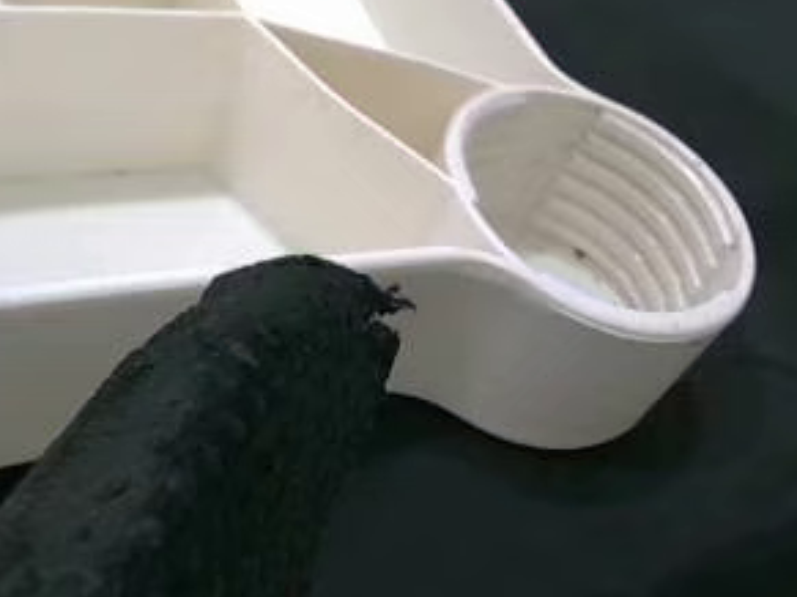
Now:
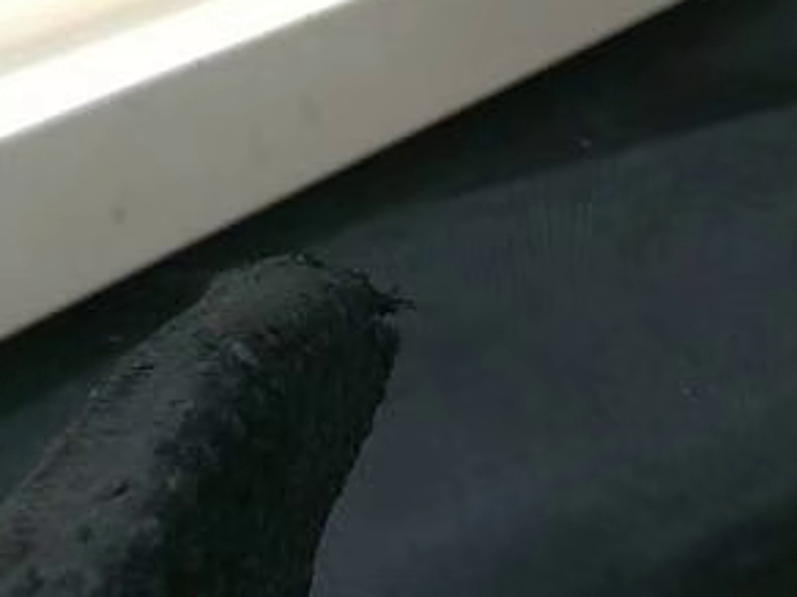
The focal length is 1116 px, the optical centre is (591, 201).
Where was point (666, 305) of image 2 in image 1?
hidden
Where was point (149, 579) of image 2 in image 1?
on the gripper
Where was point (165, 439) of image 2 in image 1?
on the gripper
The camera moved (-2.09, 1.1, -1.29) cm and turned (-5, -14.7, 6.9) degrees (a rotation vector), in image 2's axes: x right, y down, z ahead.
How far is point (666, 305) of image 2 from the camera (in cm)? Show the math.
Match in image 1: hidden, so can't triangulate
Depth: about 18.4 cm
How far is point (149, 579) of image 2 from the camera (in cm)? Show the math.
Match in image 1: it moves with the camera, so can't triangulate
Depth: about 6.1 cm
